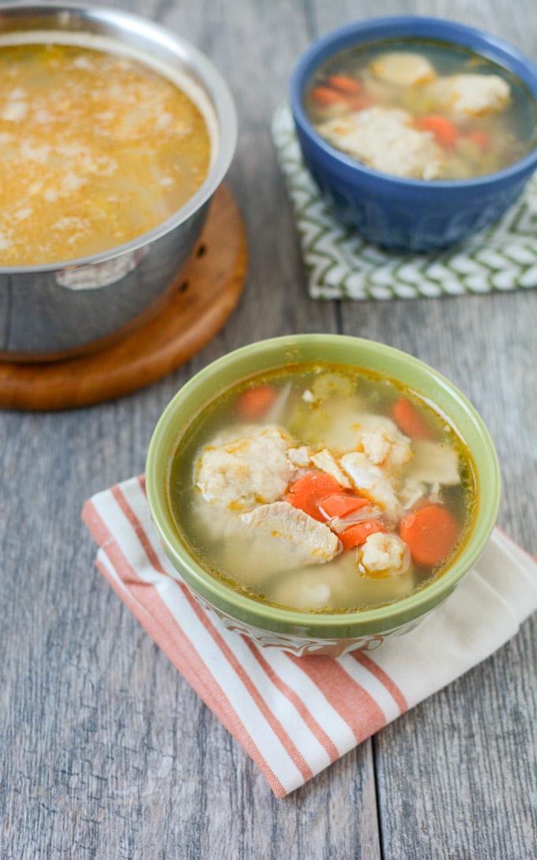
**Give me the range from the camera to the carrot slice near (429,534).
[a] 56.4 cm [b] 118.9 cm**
[a] 56.4 cm

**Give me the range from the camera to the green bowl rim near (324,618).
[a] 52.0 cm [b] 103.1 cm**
[a] 52.0 cm

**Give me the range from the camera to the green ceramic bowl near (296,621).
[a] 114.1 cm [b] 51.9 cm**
[b] 51.9 cm

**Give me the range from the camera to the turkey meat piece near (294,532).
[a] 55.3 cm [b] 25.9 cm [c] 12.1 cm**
[a] 55.3 cm

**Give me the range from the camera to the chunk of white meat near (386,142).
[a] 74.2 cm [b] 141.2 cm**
[a] 74.2 cm

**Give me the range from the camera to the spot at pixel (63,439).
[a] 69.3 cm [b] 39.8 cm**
[a] 69.3 cm

